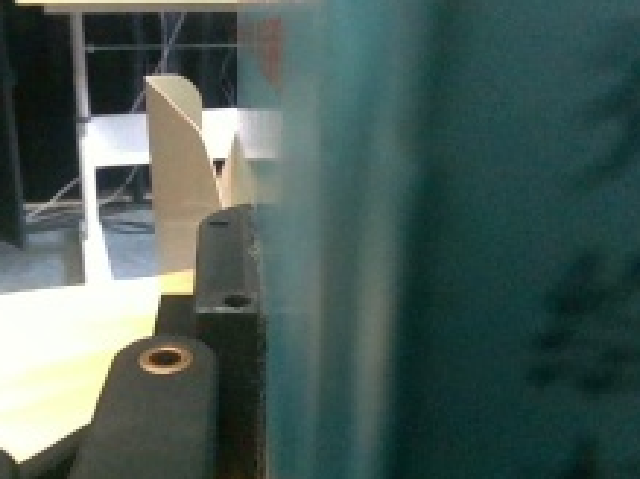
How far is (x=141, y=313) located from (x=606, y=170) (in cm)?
39.6

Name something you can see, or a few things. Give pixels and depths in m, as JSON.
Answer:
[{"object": "book", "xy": [542, 240], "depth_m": 0.043}]

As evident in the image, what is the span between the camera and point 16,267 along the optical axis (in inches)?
66.17

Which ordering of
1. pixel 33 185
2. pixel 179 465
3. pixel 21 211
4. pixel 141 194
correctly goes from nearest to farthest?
pixel 179 465, pixel 21 211, pixel 33 185, pixel 141 194

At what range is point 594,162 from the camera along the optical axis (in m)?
0.041

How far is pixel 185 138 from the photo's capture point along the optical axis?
23.0 cm

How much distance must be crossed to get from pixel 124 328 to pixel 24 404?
0.285 ft

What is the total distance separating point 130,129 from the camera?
1757 millimetres

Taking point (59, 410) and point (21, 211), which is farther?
point (21, 211)

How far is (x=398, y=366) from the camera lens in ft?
0.150

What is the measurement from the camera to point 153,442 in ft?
0.214

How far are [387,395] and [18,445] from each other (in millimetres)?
302

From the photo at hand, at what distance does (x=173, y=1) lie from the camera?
4.301 ft

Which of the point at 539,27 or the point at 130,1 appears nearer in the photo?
the point at 539,27

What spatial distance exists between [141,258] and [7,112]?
0.585 meters

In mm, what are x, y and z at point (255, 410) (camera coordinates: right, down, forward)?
(-10, 25, 93)

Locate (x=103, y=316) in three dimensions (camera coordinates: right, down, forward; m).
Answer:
(-0.143, 0.051, 0.402)

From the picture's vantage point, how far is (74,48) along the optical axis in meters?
1.592
